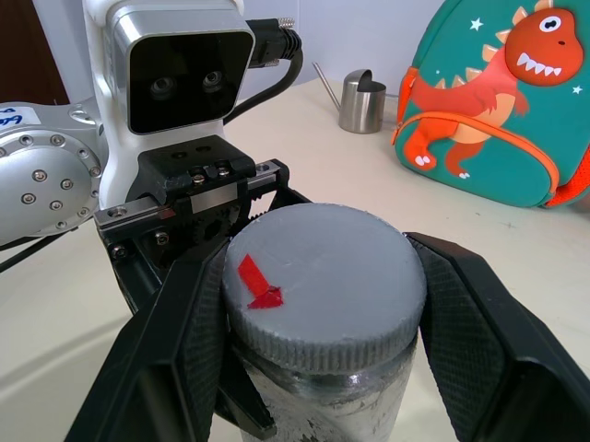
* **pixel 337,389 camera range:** 0.075m
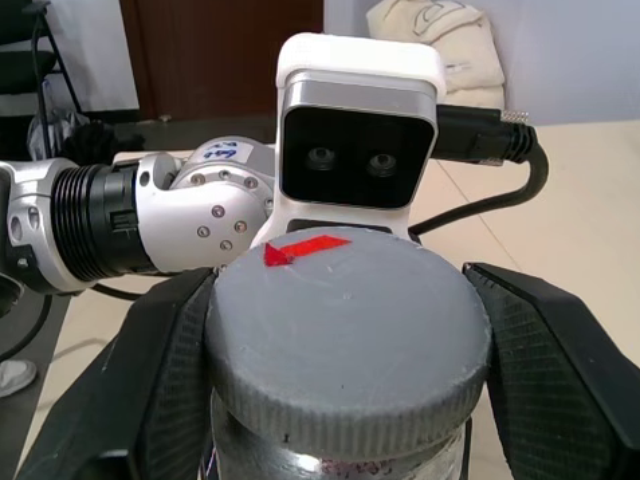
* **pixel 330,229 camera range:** 0.108m
